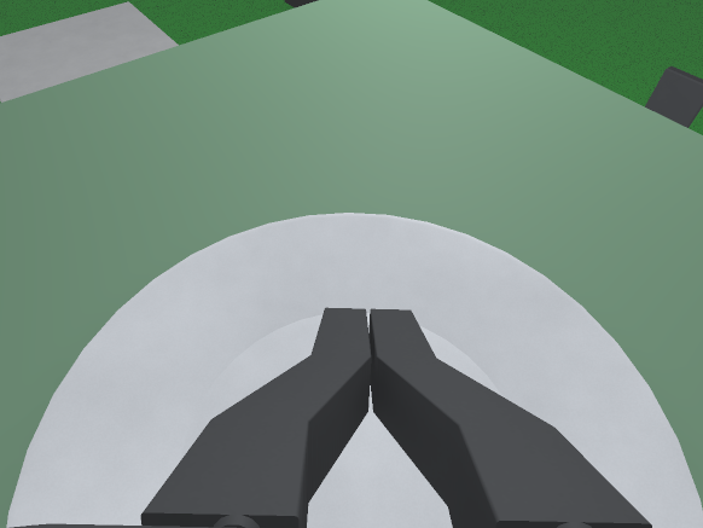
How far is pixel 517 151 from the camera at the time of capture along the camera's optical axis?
0.361 m

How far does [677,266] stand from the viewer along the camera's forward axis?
11.63 inches

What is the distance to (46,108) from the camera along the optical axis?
38.3cm

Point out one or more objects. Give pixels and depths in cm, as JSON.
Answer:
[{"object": "plate", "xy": [272, 325], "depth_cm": 25.7}]

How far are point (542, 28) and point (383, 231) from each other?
2.708 meters

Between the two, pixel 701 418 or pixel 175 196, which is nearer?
pixel 701 418

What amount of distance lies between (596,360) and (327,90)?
293 millimetres

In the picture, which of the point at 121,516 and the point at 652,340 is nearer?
the point at 121,516

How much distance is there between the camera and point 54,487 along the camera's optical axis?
0.191 metres

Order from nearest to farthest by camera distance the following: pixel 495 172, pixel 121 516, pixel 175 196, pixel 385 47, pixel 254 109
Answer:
pixel 121 516, pixel 175 196, pixel 495 172, pixel 254 109, pixel 385 47

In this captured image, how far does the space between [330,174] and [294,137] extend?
0.051m

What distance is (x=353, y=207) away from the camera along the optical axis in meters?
0.321

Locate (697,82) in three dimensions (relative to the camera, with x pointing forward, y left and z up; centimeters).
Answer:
(151.0, -106.3, 55.8)

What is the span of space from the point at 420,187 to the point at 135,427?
0.224m

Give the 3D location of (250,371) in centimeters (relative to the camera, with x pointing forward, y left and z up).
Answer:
(24.1, 5.0, -5.3)

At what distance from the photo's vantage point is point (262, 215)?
1.030ft

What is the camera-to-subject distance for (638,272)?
29.2cm

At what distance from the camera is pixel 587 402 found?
22.5 cm
